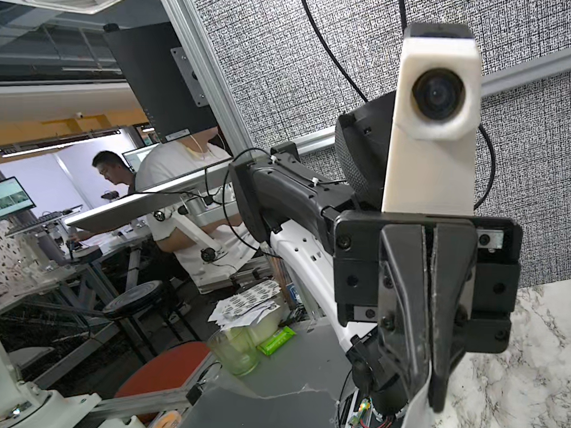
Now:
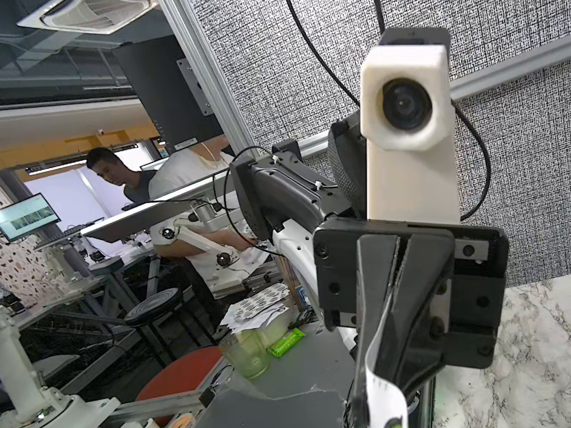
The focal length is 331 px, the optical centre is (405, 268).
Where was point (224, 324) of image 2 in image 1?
[212, 320]
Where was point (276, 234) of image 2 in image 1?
[273, 235]
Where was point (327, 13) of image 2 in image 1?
[330, 11]
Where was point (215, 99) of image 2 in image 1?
[211, 91]
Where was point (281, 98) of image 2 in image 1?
[279, 94]
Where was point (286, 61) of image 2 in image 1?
[286, 56]
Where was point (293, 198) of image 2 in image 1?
[291, 195]
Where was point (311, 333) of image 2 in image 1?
[301, 331]
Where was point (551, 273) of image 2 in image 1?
[542, 278]
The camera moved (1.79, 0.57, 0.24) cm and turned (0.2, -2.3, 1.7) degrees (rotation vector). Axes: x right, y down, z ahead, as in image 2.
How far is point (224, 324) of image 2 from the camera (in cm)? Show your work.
In image 1: (212, 320)
Lens distortion: small
Corrected for the turn = (212, 320) rotated by (-0.2, 2.3, -1.7) degrees = (231, 325)
Disparity in x = 231 - 224 = 7 px, too small to triangulate
Depth by eye ≈ 88.1 cm
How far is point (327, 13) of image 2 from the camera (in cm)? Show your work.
In image 1: (330, 11)
Lens distortion: small, but non-square pixels can throw off triangulation
Depth by eye ≈ 61.1 cm
